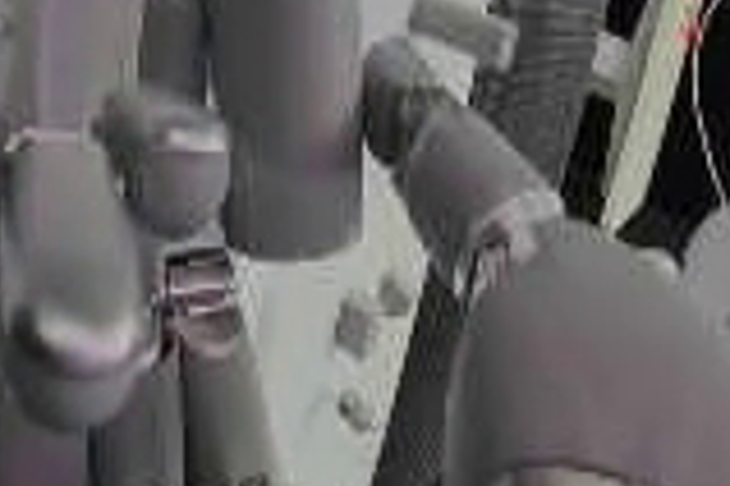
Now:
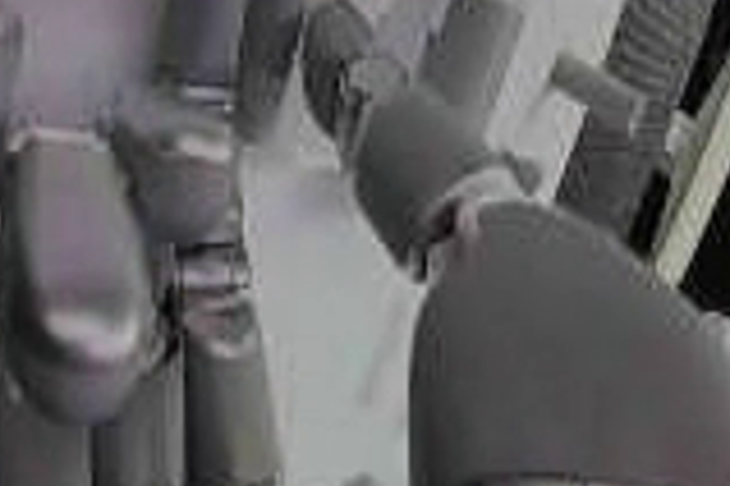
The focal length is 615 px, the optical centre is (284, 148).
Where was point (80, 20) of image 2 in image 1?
out of view
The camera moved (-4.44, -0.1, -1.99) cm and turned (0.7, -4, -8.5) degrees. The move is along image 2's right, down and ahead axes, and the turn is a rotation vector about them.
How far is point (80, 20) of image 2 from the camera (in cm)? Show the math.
Match in image 1: out of view, so can't triangulate
Depth ≈ 11.3 cm
